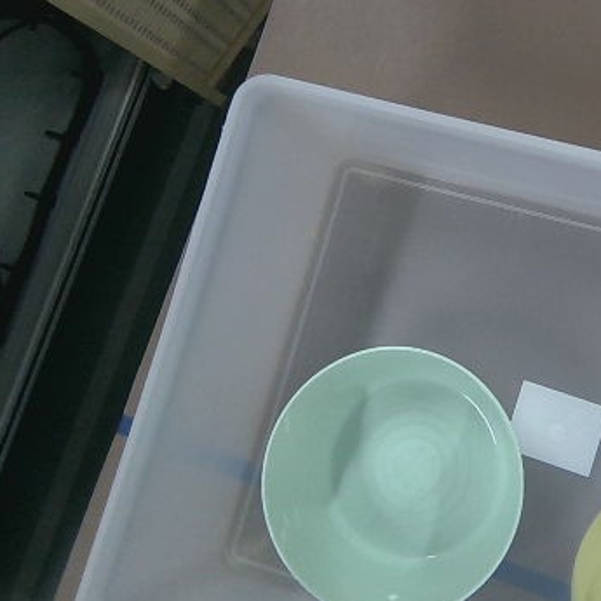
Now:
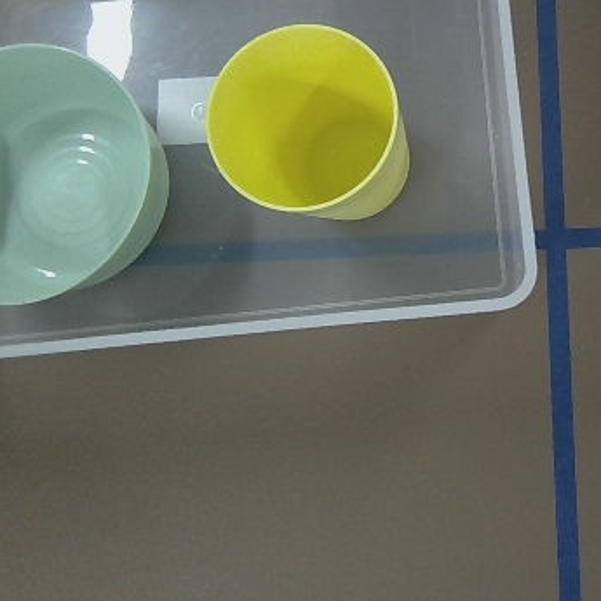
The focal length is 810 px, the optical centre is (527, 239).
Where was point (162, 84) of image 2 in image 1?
[526, 386]
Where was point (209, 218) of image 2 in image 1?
[534, 541]
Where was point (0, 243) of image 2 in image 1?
[333, 491]
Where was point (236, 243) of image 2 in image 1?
[552, 576]
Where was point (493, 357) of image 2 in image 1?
out of view
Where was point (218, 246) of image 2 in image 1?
[534, 573]
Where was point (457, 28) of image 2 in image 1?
out of view
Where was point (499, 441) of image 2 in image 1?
out of view
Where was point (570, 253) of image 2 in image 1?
out of view
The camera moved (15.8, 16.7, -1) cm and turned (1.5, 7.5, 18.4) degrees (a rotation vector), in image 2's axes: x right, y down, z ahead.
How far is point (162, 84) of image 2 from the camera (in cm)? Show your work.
In image 1: (526, 386)
Lens distortion: small
With the camera's turn undone = (526, 386) rotated by (-1.5, -7.5, -18.4) degrees = (471, 418)
Shift in y = 418 − 84 = 334 px
Pixels from centre = 418 − 239 = 179 px
Depth = (focal length × move down − pixels from centre × move ahead) ÷ shift = (810 × 16.7 − 179 × (-1)) ÷ 334 = (13527 − (-179)) ÷ 334 = 13706 ÷ 334 = 41.0 cm
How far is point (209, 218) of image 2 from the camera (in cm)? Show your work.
In image 1: (534, 541)
Lens distortion: small
With the camera's turn undone = (534, 541) rotated by (-1.5, -7.5, -18.4) degrees = (529, 564)
Shift in y = 564 − 218 = 346 px
Pixels from centre = 564 − 239 = 325 px
Depth = (focal length × move down − pixels from centre × move ahead) ÷ shift = (810 × 16.7 − 325 × (-1)) ÷ 346 = (13527 − (-325)) ÷ 346 = 13852 ÷ 346 = 40.0 cm
